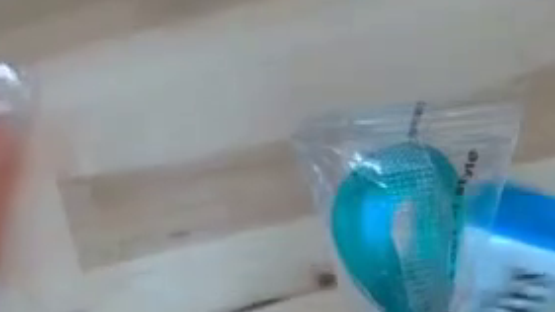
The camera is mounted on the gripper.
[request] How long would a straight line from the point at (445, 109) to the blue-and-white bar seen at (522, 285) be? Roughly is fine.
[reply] 2 in
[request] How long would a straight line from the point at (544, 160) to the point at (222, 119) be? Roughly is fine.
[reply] 3 in
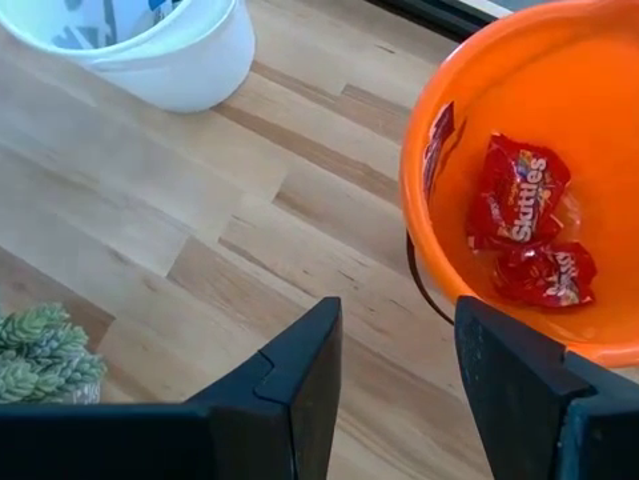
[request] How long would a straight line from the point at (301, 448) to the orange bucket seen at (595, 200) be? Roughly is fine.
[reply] 11 in
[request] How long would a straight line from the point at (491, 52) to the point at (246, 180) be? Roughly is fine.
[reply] 8 in
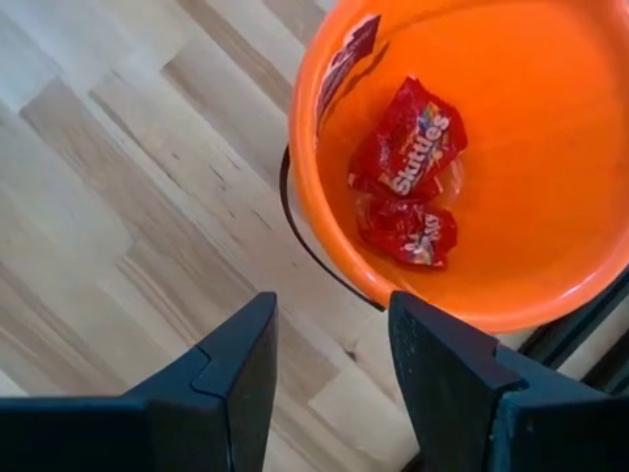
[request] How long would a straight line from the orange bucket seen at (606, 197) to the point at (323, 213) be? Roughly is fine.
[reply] 6 in
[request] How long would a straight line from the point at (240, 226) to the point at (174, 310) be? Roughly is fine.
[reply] 3 in
